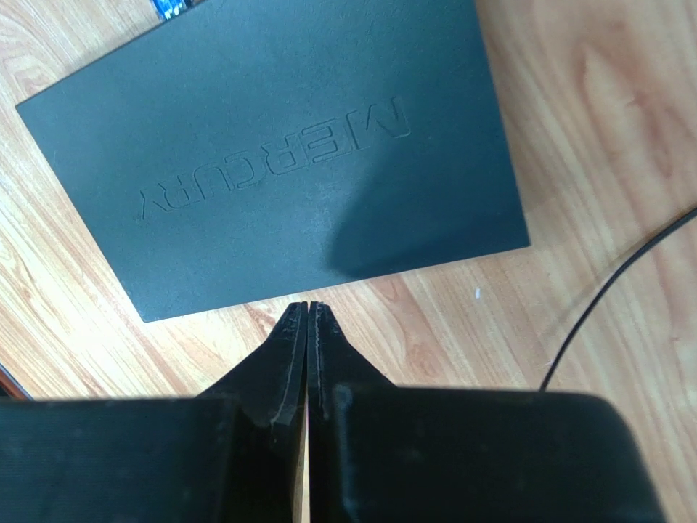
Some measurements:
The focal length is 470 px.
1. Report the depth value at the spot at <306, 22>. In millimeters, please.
About 127 mm.
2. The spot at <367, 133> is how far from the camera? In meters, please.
It's roughly 0.139 m from the lens.
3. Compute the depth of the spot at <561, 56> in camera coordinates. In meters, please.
I'd estimate 0.142 m.
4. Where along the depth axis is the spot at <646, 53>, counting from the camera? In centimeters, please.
About 13.7 cm from the camera.
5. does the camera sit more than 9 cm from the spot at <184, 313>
yes
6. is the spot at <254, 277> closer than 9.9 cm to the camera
no
